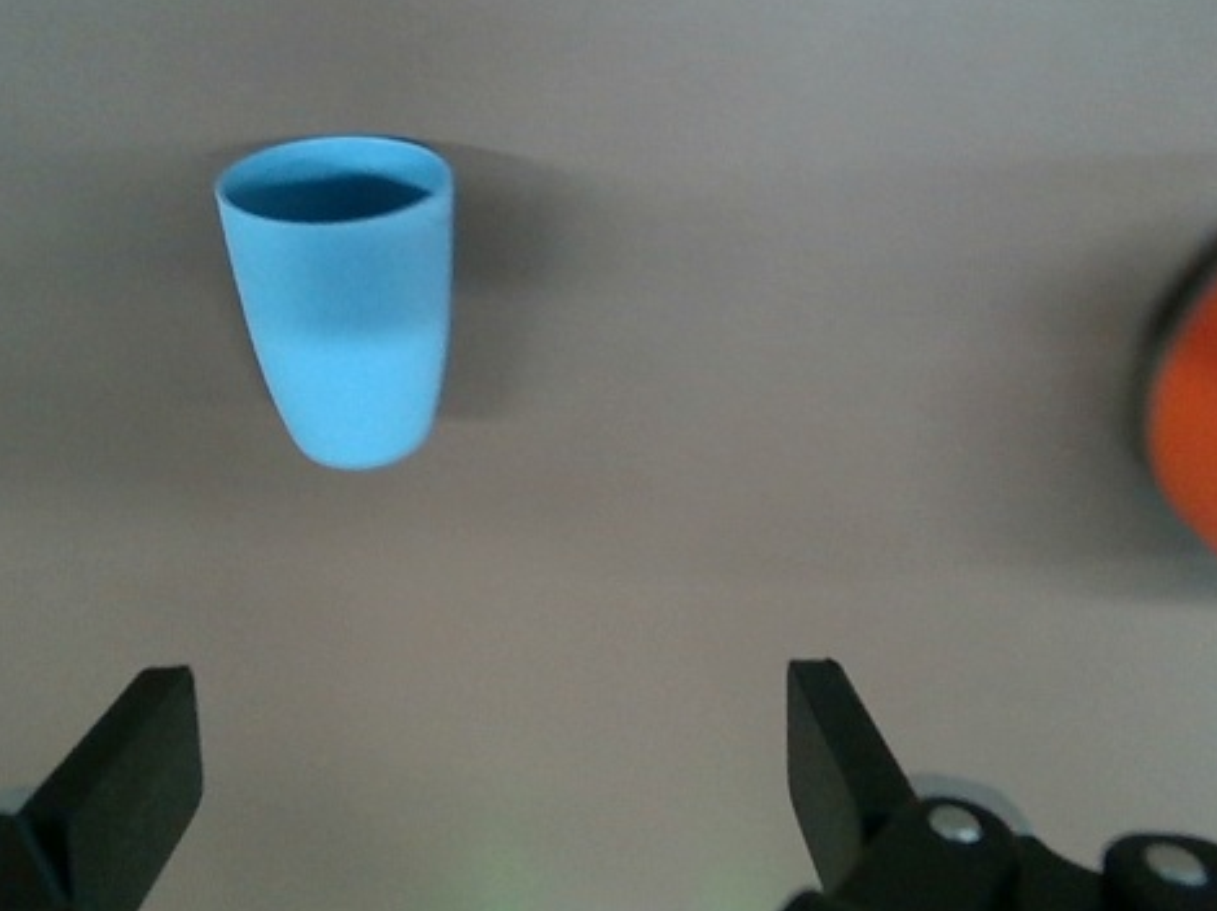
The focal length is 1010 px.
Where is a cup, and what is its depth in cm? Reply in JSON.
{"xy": [340, 298], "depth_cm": 31.9}
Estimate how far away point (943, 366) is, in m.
0.403
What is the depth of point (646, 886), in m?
0.551
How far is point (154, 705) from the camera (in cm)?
13.6
